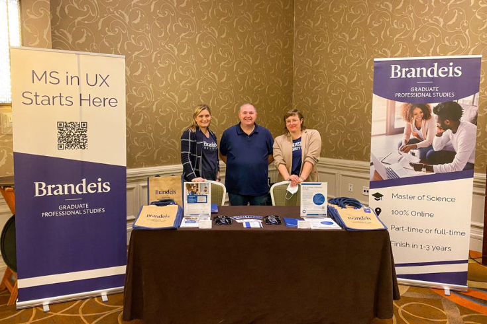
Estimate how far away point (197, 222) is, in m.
2.500
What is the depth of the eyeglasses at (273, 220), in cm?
252.3
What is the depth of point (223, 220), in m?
2.490
